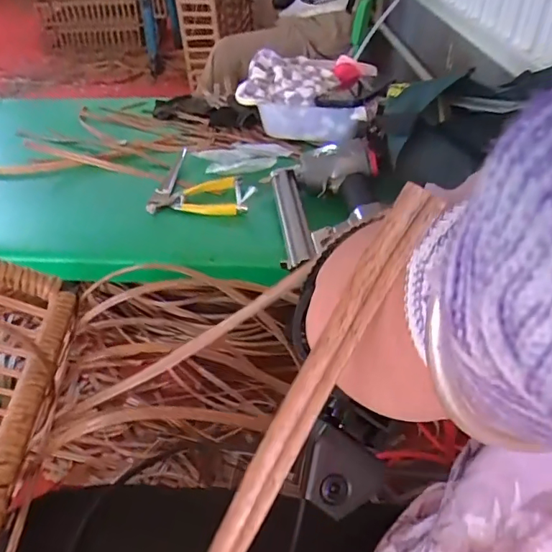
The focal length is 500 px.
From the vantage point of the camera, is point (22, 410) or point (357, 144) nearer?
point (22, 410)

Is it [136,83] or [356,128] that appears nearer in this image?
[356,128]

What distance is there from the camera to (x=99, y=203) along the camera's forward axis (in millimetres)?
719

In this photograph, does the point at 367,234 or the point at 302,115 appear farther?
the point at 302,115

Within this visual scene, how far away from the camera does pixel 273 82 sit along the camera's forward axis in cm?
76.1

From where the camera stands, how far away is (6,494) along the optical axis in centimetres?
30.8

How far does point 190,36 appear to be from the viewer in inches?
53.62

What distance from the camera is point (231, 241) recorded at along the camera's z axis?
69.0 centimetres

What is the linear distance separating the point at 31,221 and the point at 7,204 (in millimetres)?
45

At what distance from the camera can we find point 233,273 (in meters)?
0.59

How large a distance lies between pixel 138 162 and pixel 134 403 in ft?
1.61

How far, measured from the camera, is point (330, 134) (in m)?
0.77

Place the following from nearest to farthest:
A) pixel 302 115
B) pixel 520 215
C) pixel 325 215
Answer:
pixel 520 215, pixel 325 215, pixel 302 115

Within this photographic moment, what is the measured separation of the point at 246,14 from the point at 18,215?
1.08m

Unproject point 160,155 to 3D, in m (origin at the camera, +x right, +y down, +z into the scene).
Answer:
(-0.187, -0.195, 0.802)

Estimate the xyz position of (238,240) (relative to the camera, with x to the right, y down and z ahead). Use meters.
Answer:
(-0.051, -0.049, 0.688)

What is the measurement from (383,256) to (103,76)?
2400mm

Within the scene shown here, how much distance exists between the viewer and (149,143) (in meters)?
0.83

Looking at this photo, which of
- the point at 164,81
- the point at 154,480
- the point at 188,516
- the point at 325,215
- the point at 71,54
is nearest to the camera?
the point at 188,516

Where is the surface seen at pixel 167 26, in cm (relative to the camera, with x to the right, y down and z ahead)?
(-45.4, -103.8, 206.7)

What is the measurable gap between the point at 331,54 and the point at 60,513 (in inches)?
49.06

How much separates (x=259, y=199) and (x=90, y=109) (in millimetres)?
501

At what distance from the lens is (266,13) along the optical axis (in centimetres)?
141.2
